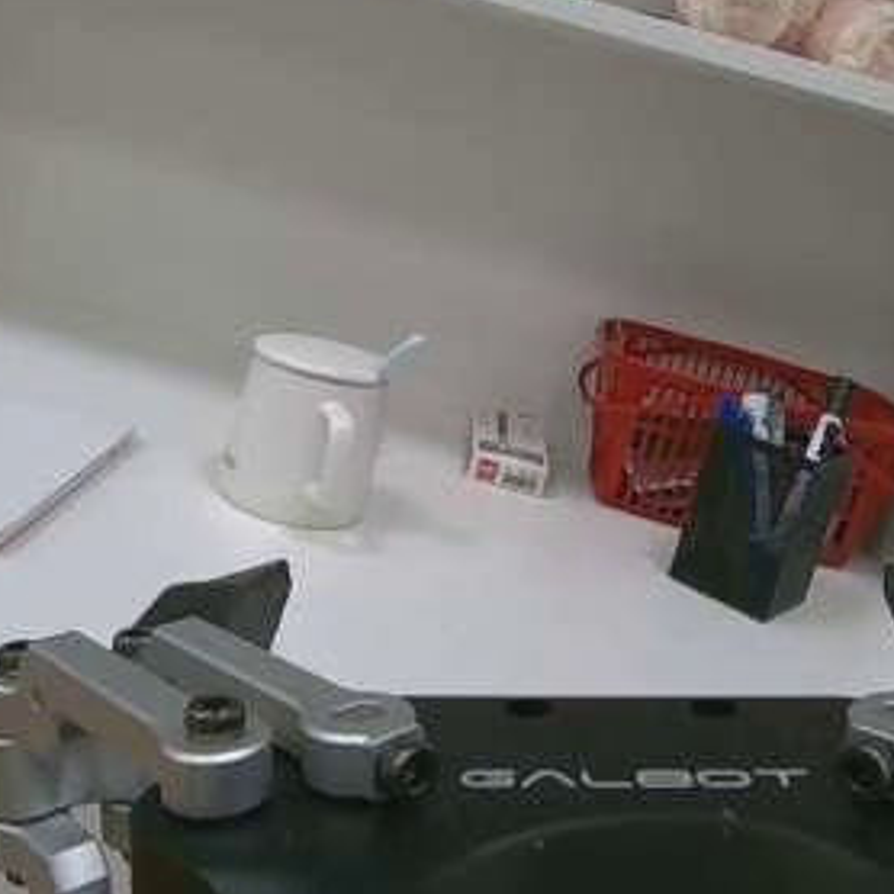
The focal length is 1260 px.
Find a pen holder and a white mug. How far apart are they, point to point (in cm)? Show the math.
Pen holder: at (770, 500), depth ≈ 78.7 cm
White mug: at (303, 435), depth ≈ 72.3 cm
Difference in the image plane ≈ 28.4 cm
Depth difference = 78.7 - 72.3 = 6.4 cm
Straight-line distance = √(difference in the image plane² + depth difference²) = √(28.4² + 6.4²) = 29.1 cm
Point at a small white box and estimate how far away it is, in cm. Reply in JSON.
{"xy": [512, 458], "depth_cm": 91.0}
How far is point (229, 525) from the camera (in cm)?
70.9
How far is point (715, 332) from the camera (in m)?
1.070
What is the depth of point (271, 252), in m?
1.072
